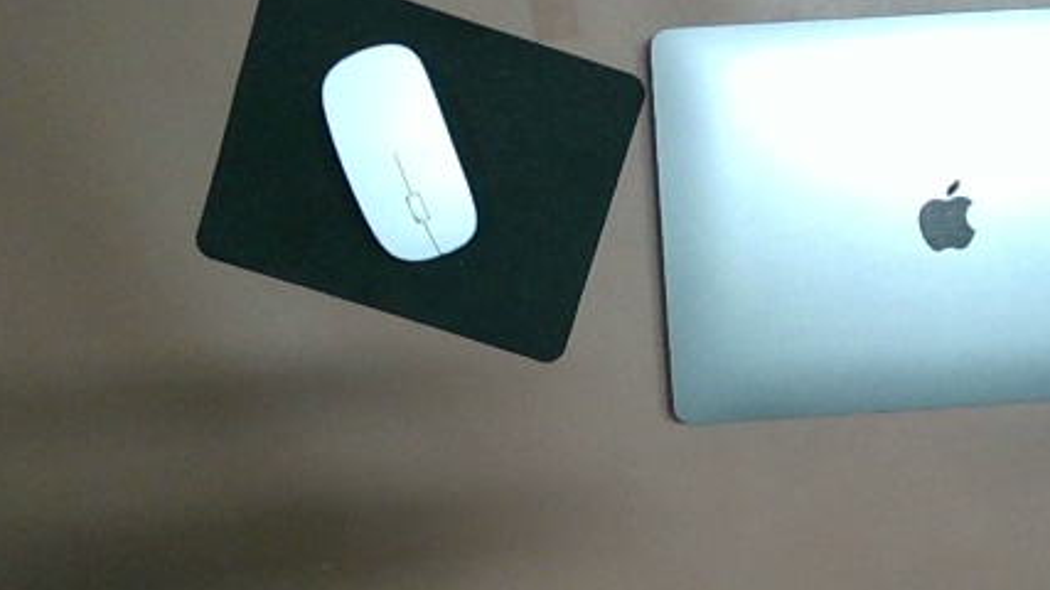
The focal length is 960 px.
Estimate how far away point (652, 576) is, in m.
0.546
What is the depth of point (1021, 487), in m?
0.542
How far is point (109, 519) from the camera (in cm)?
53.4
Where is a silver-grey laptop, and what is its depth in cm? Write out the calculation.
Location: (928, 210)
Endpoints: (934, 14), (955, 405)
Size in pixels = √((955 - 934)² + (405 - 14)²) = 392 px
True size ≈ 21.0 cm
Distance from the camera = focal length × true size / size in pixels = 960 × 21.0 / 392 = 51.4 cm
